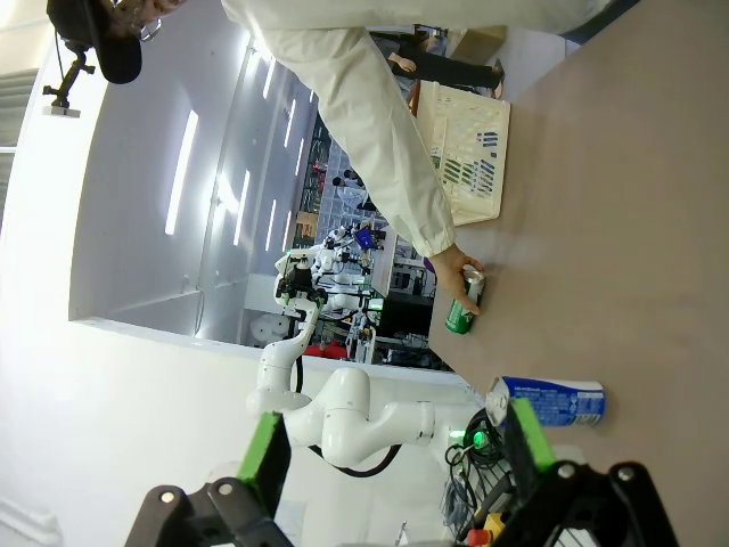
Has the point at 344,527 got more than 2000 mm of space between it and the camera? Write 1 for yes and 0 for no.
0
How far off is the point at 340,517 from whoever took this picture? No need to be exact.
105 cm
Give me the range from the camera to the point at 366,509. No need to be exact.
106 cm
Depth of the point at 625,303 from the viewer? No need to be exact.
39 cm
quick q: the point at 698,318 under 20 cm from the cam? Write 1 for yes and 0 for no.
0
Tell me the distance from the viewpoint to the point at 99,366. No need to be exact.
111 cm
